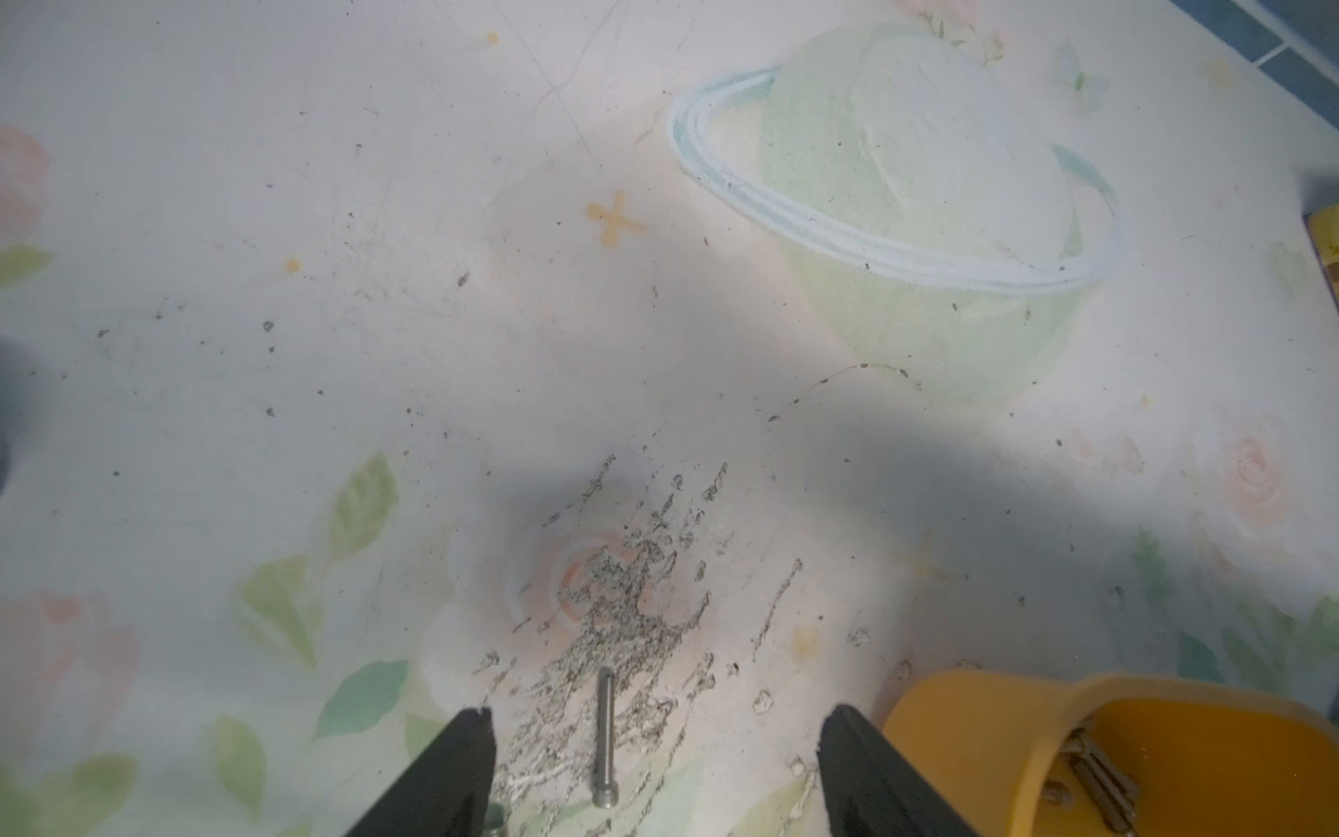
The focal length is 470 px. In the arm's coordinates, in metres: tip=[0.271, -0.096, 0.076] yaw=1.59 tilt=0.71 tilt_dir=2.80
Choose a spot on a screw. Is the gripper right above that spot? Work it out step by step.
Screw: at (607, 789)
Spot straight below the gripper: (595, 645)
Error right in the picture ≈ 0.005 m
Error up in the picture ≈ -0.042 m
Picture right, in the arm's axes = (cos(yaw), sin(yaw)) = (cos(1.59), sin(1.59)) = (-0.019, 1.000)
Picture up, in the arm's axes = (-sin(yaw), cos(yaw)) = (-1.000, -0.019)
Move = error right × picture right + error up × picture up = 0.005 × (-0.019, 1.000) + (-0.042) × (-1.000, -0.019) = (0.042, 0.006) m
Target = tip + move = (0.271, -0.096) + (0.042, 0.006) = (0.313, -0.090) m
Length of the move = √(0.042² + 0.006²) = 0.042 m
Lined up (within 0.02 m)? 0.042 ≥ 0.02, so no
